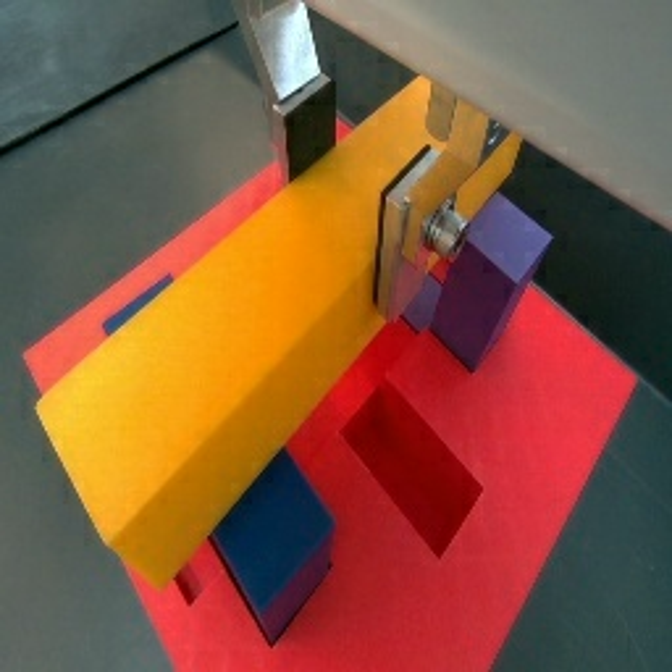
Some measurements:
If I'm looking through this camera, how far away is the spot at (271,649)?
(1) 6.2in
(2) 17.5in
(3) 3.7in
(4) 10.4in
(1) 6.2in

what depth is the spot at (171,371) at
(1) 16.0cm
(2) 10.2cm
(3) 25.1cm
(2) 10.2cm

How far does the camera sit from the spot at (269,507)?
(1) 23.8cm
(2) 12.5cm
(2) 12.5cm

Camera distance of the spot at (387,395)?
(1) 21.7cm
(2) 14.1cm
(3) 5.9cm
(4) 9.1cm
(1) 21.7cm

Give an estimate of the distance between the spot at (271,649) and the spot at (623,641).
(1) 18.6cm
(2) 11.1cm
(1) 18.6cm

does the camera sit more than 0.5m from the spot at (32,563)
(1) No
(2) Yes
(1) No

